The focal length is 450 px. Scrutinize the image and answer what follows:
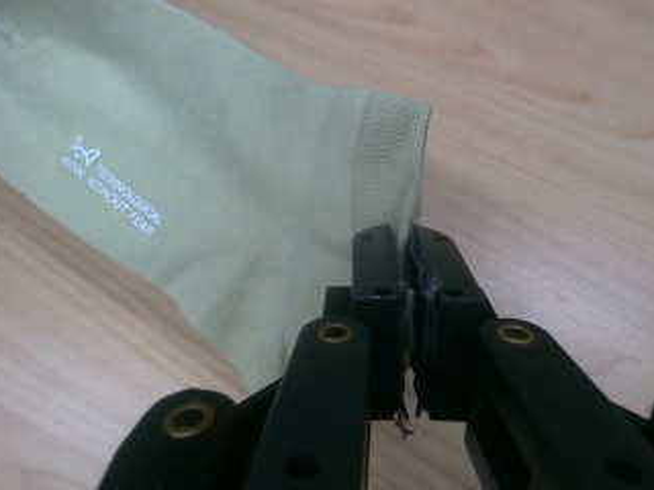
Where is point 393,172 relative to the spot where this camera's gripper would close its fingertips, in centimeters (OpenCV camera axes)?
(0.3, -2.7, 1.2)

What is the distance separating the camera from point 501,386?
0.204 ft

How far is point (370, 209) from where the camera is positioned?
4.87 inches

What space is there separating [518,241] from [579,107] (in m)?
0.070

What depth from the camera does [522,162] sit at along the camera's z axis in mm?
174

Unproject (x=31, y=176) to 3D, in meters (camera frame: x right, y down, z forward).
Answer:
(-0.103, -0.024, 0.162)

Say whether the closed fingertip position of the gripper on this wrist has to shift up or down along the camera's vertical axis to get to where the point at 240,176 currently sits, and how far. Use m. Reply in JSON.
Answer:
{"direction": "up", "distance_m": 0.028}

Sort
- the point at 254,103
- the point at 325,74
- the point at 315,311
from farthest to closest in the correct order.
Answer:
the point at 325,74 → the point at 254,103 → the point at 315,311

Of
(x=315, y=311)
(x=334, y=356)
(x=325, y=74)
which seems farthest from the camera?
(x=325, y=74)

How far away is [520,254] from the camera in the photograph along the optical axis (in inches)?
6.34

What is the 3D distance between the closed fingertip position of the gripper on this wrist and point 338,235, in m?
0.022

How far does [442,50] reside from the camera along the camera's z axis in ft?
0.630

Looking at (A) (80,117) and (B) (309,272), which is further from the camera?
(A) (80,117)

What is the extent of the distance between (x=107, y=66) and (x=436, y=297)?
0.149 metres

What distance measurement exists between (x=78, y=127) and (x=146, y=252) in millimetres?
56

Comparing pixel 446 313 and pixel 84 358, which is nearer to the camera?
pixel 446 313

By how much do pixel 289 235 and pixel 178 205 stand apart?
0.127 ft

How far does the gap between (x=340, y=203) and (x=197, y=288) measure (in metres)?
0.050

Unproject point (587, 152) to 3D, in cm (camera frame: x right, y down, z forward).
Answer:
(10.6, -3.8, 17.4)

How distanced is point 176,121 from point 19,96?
0.210ft

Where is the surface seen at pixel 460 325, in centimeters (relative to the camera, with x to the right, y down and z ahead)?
(2.3, 1.4, 7.5)

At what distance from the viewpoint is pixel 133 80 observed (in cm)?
15.9

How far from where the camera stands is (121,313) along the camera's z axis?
15.8 centimetres

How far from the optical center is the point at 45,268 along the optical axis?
16.5cm

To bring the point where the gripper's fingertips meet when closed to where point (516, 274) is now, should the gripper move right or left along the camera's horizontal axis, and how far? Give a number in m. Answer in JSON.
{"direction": "right", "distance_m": 0.053}

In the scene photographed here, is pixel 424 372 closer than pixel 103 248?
Yes

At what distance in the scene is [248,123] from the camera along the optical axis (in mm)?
146
